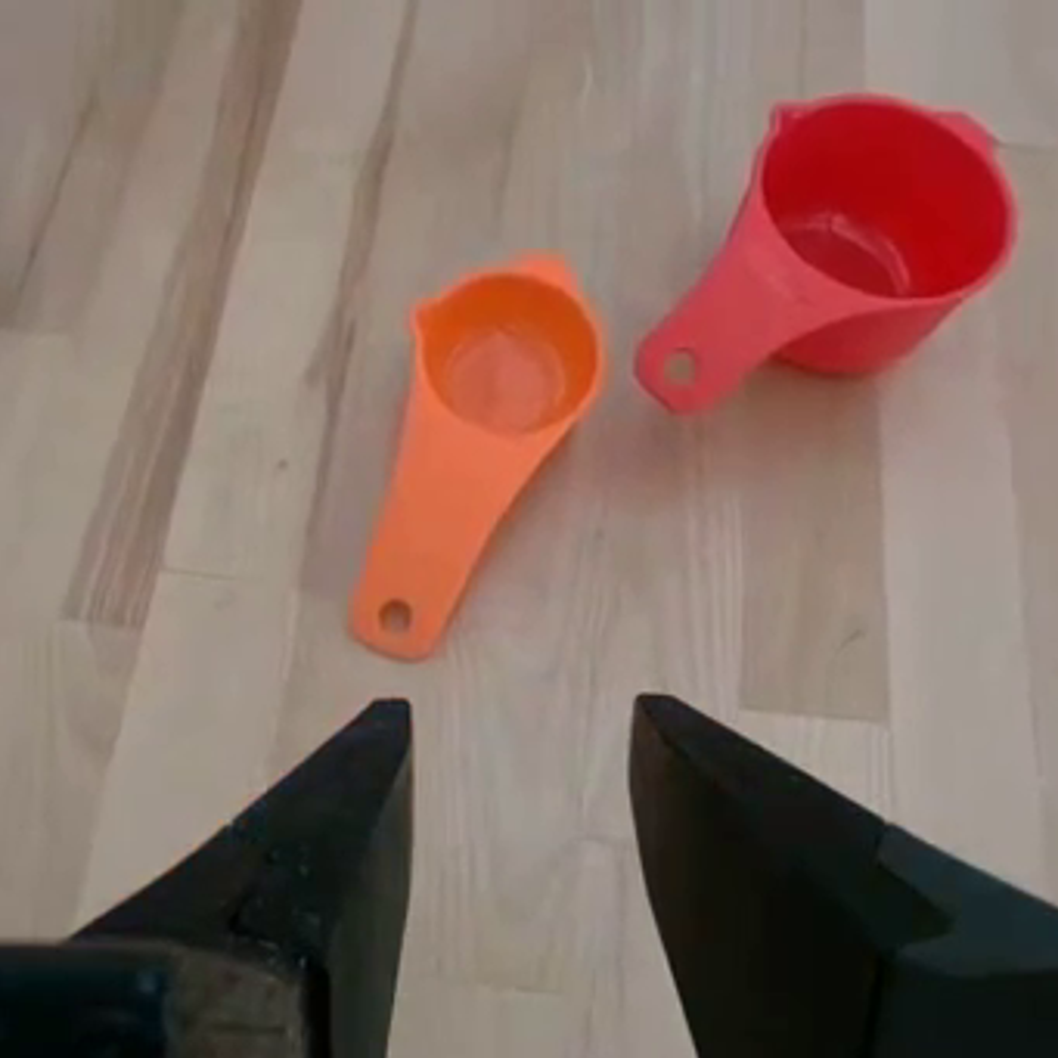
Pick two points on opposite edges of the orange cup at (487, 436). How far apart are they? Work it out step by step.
True size ≈ 11.9 cm
Opposite edges: (448, 621), (525, 259)
Size in pixels = √((525 - 448)² + (621 - 259)²) = 370 px
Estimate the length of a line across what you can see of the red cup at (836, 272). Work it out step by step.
True size ≈ 7.2 cm
Opposite edges: (736, 215), (933, 328)
Size in pixels = √((933 - 736)² + (328 - 215)²) = 227 px
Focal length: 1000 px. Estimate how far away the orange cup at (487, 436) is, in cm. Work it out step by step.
Distance = focal length × true size / size in pixels = 1000 × 11.9 / 370 = 32.2 cm
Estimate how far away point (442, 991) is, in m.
0.276
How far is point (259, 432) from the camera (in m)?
0.337
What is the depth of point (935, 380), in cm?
35.6
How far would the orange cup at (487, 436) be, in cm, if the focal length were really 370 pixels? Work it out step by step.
Distance = focal length × true size / size in pixels = 370 × 11.9 / 370 = 11.9 cm
